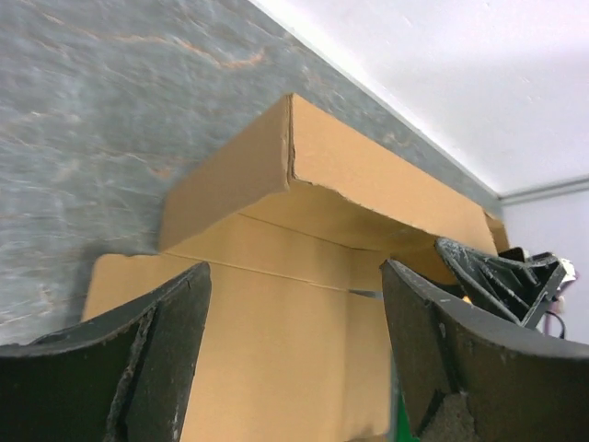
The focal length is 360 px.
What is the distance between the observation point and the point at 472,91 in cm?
61.1

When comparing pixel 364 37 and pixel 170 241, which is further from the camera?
pixel 364 37

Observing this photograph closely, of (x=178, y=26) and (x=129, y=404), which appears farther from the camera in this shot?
(x=178, y=26)

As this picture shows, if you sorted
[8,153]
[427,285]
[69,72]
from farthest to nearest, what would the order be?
[69,72], [8,153], [427,285]

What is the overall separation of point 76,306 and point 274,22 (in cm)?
41.3

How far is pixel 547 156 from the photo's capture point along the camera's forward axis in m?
0.77

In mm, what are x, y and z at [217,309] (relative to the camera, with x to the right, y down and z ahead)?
(-80, 86, 351)

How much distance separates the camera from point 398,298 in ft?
0.41

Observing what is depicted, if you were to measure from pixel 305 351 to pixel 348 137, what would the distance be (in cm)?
26.8

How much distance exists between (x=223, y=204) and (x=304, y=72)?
0.33 meters

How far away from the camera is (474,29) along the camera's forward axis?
499mm

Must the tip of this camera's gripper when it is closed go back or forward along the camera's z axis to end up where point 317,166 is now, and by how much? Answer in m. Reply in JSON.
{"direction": "forward", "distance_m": 0.064}

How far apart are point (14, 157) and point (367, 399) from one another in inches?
17.18

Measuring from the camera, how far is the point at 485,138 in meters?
0.73

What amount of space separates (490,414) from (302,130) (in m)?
0.18

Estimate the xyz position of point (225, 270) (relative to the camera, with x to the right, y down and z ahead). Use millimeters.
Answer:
(-76, 49, 364)

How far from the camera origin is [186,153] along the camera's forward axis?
14.16 inches

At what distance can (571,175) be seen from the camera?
32.76 inches

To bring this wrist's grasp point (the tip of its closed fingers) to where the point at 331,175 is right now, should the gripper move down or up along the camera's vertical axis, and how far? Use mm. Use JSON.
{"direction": "up", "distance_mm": 48}

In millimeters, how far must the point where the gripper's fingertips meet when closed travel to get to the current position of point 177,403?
64

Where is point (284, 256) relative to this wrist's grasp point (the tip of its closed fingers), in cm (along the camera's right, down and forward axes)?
(-1.5, 2.1, 26.9)

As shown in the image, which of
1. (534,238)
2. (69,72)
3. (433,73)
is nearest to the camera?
(69,72)

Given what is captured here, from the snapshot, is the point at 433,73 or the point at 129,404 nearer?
the point at 129,404

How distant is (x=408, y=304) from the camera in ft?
0.37

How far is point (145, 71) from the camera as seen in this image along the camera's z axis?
0.35 meters

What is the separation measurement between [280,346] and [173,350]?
30.4 centimetres

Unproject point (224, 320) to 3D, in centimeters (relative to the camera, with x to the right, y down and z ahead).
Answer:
(-7.5, 9.7, 35.3)
